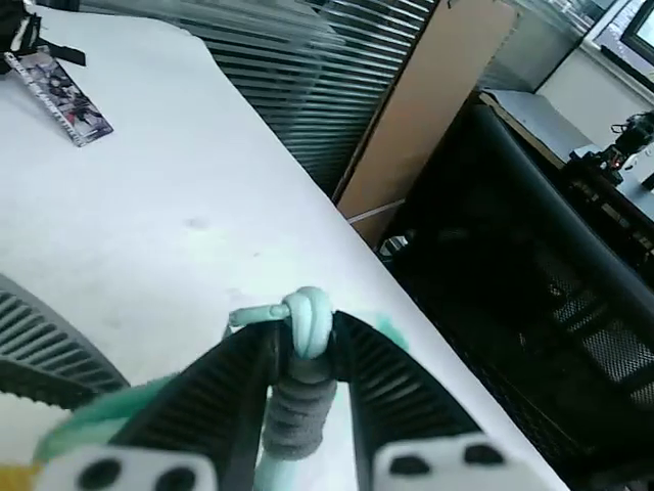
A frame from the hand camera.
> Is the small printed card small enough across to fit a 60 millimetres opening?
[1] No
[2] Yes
2
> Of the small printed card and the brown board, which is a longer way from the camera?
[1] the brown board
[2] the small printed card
1
